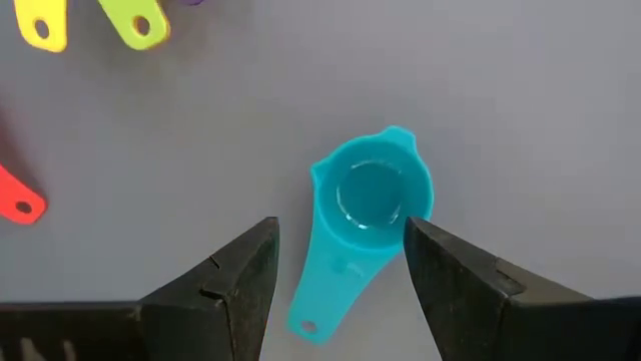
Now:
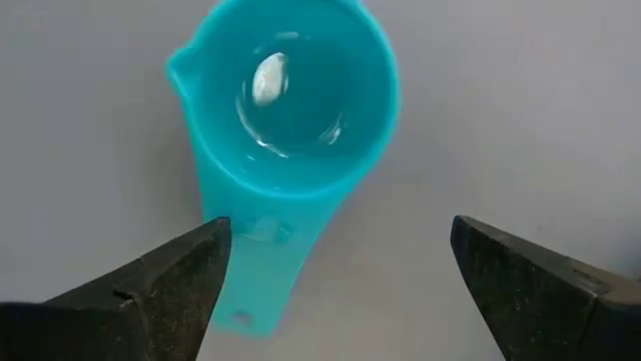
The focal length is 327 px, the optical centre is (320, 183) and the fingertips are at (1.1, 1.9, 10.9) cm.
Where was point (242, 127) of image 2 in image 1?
[338, 205]
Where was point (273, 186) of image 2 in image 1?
[351, 242]
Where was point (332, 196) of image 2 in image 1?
[385, 254]
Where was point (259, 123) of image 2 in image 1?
[348, 205]
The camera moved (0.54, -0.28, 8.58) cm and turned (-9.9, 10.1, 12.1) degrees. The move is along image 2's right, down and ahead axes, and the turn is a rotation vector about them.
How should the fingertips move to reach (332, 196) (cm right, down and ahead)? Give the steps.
In image 1: (385, 254)
Lens distortion: small, but the parallax is too slight for a reliable depth
Depth by eye ~ 11.3 cm
Right of the camera = (x - centre x) * depth / focal length = (332 - 320) * 11.3 / 327 = 0.4 cm
Down from the camera = (y - centre y) * depth / focal length = (196 - 183) * 11.3 / 327 = 0.4 cm
Offset = (right, down, depth) - fingertips = (0.4, 0.4, 11.3) - (1.1, 1.9, 10.9) = (-0.7, -1.5, 0.4) cm
Would the fingertips close on that exact spot? maybe
